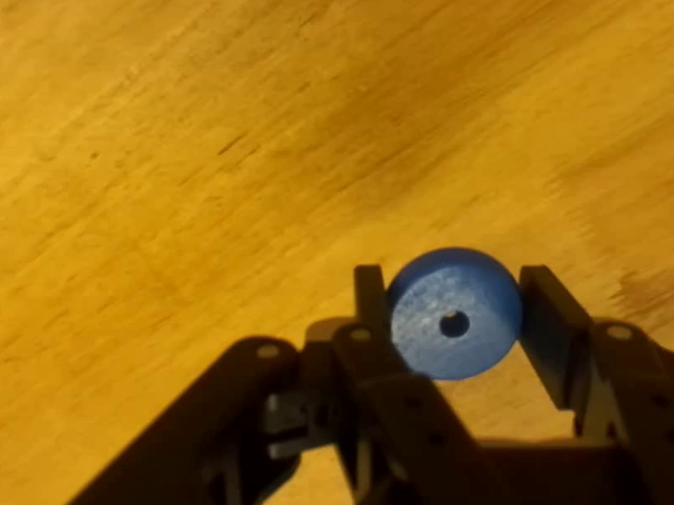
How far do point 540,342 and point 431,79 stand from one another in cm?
8.8

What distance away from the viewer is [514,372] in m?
0.22

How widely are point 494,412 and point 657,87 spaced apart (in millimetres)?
125

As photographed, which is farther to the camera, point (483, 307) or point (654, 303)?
point (654, 303)

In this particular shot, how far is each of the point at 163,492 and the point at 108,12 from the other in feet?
0.53

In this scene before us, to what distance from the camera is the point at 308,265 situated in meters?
0.21

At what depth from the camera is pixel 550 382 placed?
149 millimetres

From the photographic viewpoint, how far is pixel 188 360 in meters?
0.23

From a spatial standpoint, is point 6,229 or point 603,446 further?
point 6,229

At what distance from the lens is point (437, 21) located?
0.609ft

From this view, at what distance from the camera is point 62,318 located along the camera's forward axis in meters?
0.23

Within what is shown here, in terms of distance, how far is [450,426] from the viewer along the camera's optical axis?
0.298ft

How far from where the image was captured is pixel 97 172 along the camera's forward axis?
21.0cm

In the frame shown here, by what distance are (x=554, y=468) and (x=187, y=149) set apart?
155 millimetres

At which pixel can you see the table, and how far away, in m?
(65, 187), 0.212 m

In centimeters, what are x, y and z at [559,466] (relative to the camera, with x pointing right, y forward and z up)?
(3.3, 9.2, -3.2)

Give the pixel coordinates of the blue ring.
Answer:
(430, 349)

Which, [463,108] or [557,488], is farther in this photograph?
[463,108]

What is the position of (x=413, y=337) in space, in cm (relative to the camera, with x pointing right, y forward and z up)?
(1.9, 15.4, -2.1)
